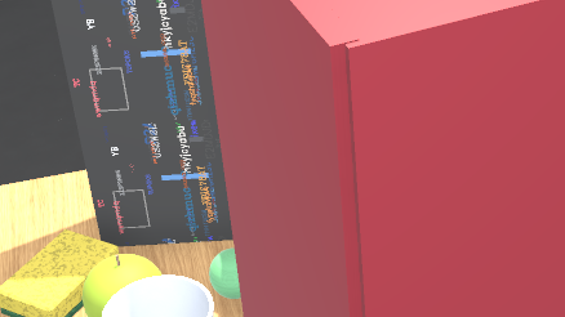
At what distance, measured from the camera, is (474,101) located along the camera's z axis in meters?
0.45

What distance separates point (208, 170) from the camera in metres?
1.05

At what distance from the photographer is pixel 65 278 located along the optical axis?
3.378 feet

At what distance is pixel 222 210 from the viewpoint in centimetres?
107.7

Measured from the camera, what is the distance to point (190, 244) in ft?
3.60

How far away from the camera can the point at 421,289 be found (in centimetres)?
49.4

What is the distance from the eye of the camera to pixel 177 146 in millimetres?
1039

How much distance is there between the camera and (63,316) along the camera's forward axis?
1017 mm
